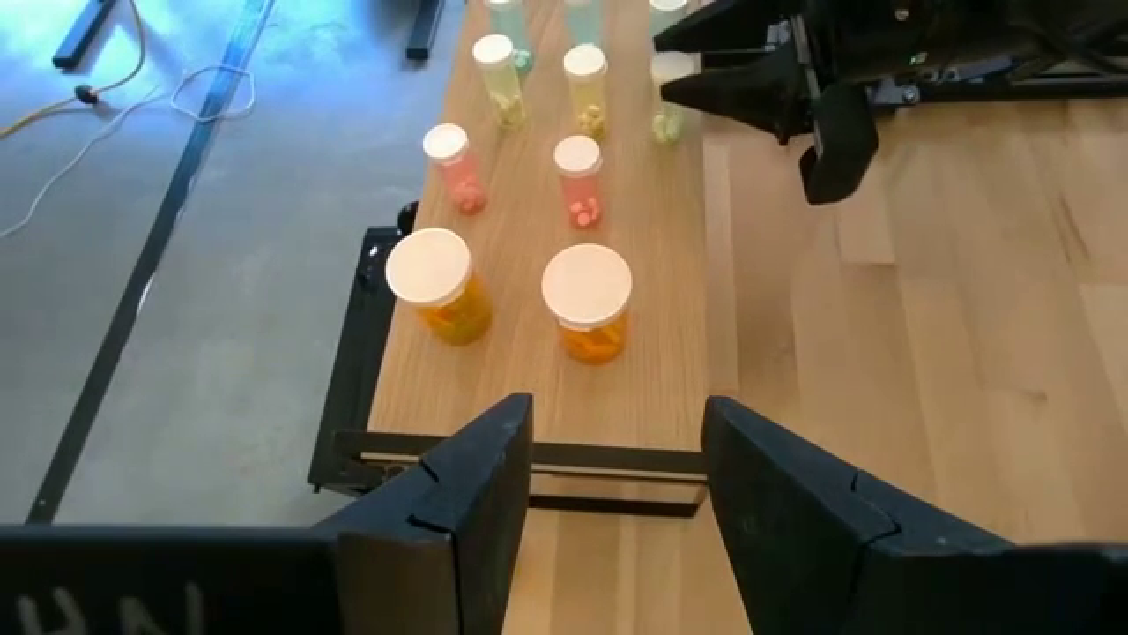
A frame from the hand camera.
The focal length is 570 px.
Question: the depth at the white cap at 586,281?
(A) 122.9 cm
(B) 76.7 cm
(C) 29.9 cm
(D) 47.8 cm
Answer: C

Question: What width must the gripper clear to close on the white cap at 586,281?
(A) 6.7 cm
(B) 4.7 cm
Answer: B

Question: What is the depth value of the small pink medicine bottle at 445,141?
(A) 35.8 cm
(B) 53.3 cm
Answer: A

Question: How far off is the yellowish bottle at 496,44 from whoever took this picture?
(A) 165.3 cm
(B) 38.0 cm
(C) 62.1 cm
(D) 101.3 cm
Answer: B

